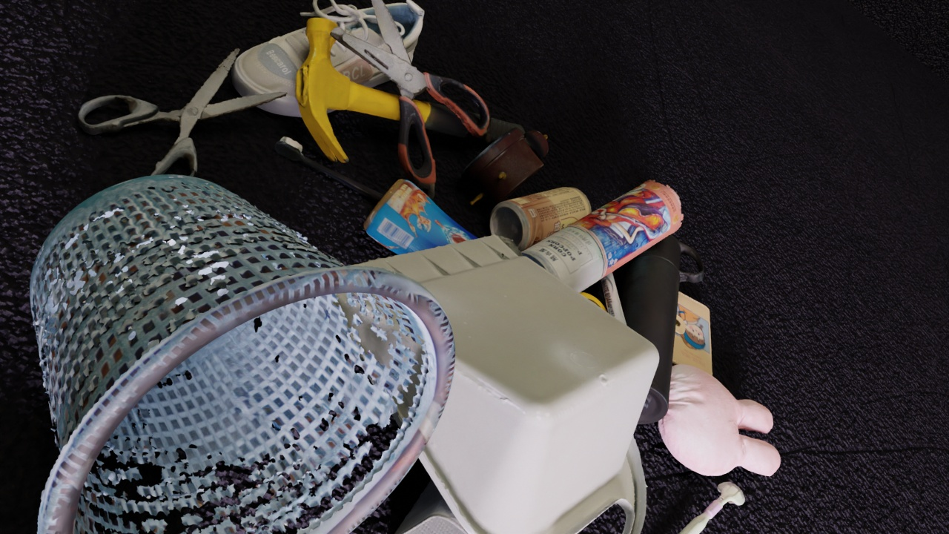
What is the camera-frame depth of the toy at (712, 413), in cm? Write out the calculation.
Edge pixels: (658, 422), (773, 422)
Actual size across the view ≈ 12.4 cm
Apparent size = 773 - 658 = 115 px
Focal length ≈ 680 px
Depth = focal length · actual size / apparent size = 680 · 12.4 / 115 = 73.3 cm
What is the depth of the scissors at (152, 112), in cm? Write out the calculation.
Edge pixels: (78, 120), (283, 93)
Actual size across the view ≈ 18.1 cm
Apparent size = √((283 - 78)² + (120 - 93)²) = 207 px
Depth = focal length · actual size / apparent size = 680 · 18.1 / 207 = 59.5 cm
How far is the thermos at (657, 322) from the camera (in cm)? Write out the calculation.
Edge pixels: (640, 254), (666, 414)
Actual size across the view ≈ 17.9 cm
Apparent size = √((666 - 640)² + (414 - 254)²) = 162 px
Depth = focal length · actual size / apparent size = 680 · 17.9 / 162 = 75.1 cm
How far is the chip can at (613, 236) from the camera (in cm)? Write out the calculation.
Edge pixels: (550, 272), (678, 195)
Actual size across the view ≈ 16.2 cm
Apparent size = √((678 - 550)² + (272 - 195)²) = 149 px
Depth = focal length · actual size / apparent size = 680 · 16.2 / 149 = 73.9 cm
